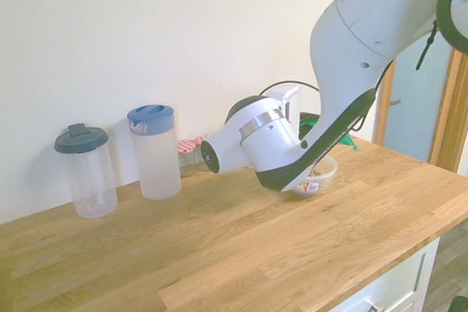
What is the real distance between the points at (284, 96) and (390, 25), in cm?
34.0
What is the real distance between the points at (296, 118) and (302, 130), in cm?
5.5
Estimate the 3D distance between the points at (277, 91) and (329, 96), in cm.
27.0
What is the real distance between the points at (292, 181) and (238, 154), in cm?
12.3
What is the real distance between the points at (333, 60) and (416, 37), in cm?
9.5
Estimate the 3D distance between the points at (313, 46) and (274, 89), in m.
0.28
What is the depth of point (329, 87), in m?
0.48
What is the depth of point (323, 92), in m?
0.49
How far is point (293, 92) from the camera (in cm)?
75.6
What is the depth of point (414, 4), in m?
0.38
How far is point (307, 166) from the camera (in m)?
0.57
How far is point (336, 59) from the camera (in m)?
0.46
